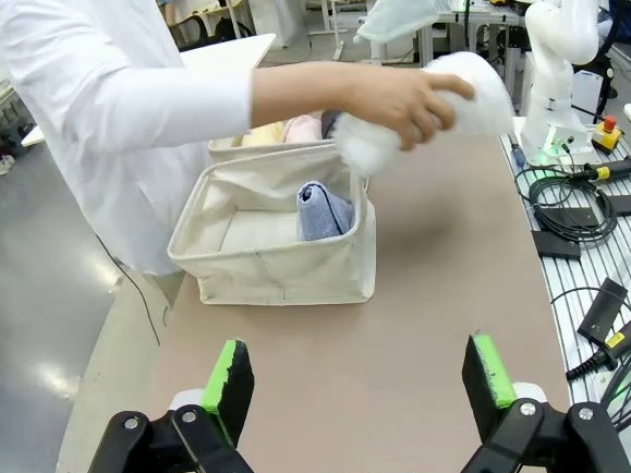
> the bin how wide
31.3 cm
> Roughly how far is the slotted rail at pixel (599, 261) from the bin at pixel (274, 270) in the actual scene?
67.7 cm
